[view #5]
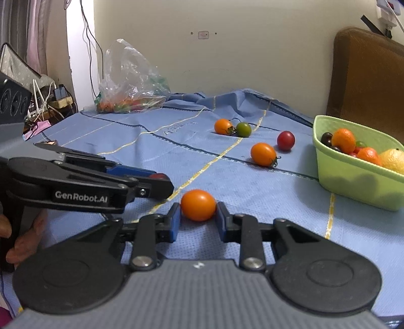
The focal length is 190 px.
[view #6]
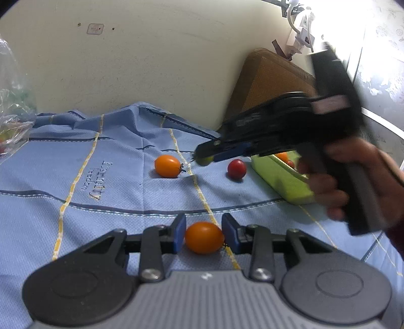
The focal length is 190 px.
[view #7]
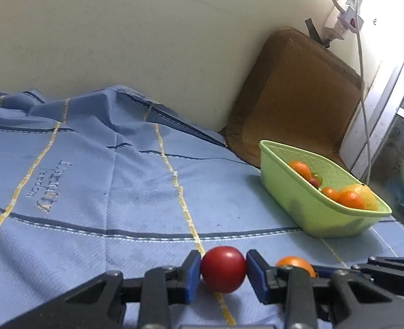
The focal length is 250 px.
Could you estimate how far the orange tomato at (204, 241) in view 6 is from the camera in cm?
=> 14.3 centimetres
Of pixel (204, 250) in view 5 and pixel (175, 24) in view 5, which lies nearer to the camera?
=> pixel (204, 250) in view 5
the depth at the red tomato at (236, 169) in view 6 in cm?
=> 28.2 centimetres
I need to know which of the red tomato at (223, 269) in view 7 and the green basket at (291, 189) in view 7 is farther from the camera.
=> the green basket
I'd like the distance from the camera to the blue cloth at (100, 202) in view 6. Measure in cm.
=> 17.0 centimetres
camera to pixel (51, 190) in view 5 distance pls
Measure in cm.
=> 8.2 centimetres
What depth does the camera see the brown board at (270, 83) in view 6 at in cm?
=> 44.3 centimetres
